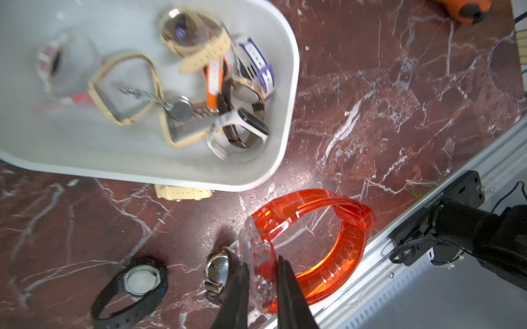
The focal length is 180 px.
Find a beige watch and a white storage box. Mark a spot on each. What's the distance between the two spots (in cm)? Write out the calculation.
Beige watch: at (198, 54), depth ≈ 16.7 cm
White storage box: at (64, 139), depth ≈ 18.6 cm
Offset across the image ≈ 15.9 cm
Depth offset = 18.6 − 16.7 = 1.9 cm
Straight-line distance = √(offset across the image² + depth offset²) = √(15.9² + 1.9²) = 16.0 cm
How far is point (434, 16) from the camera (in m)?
0.279
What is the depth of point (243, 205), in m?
0.253
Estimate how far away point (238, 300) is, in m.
0.065
